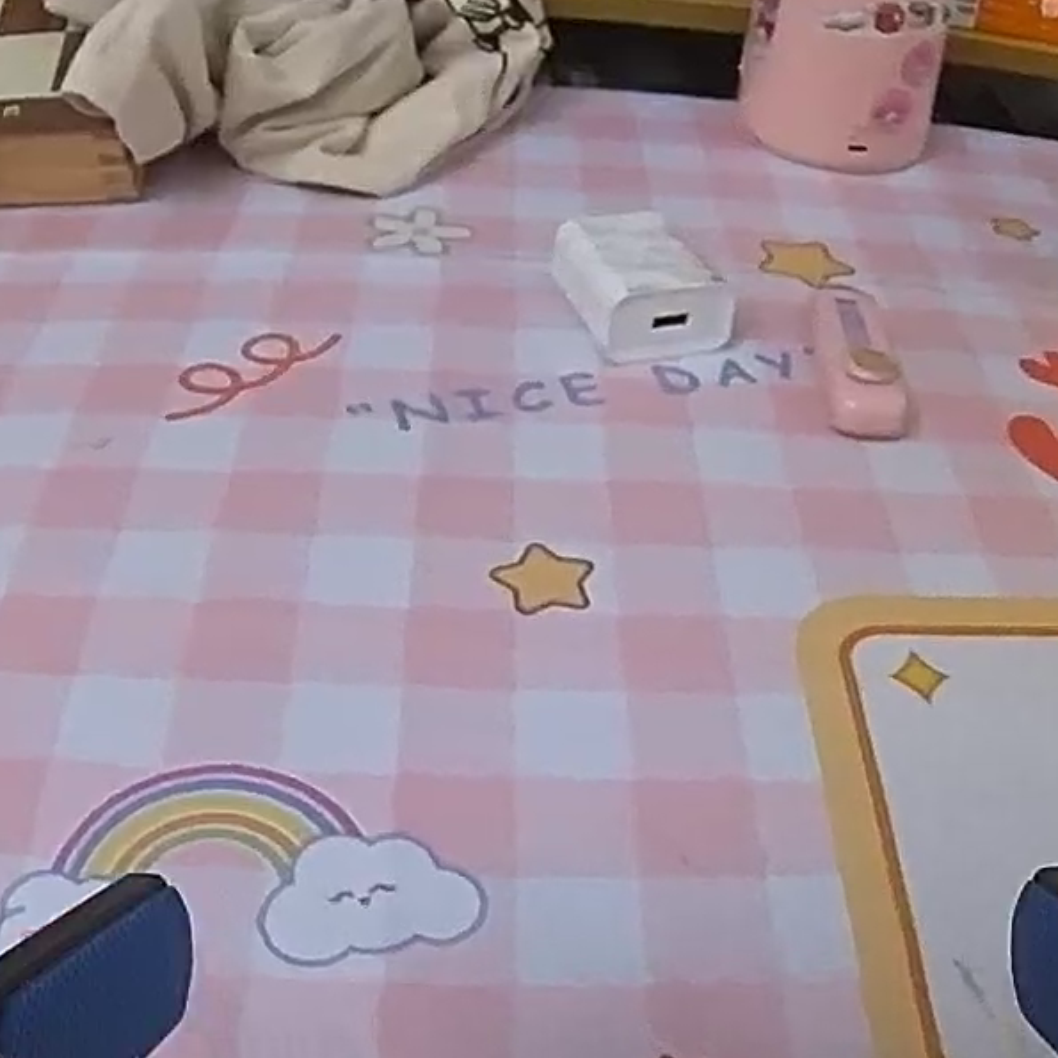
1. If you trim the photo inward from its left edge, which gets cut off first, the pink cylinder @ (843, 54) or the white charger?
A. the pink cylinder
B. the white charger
B
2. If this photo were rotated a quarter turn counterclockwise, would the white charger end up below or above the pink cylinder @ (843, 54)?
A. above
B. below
B
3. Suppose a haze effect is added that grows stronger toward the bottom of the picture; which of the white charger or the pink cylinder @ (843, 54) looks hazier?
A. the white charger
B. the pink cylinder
A
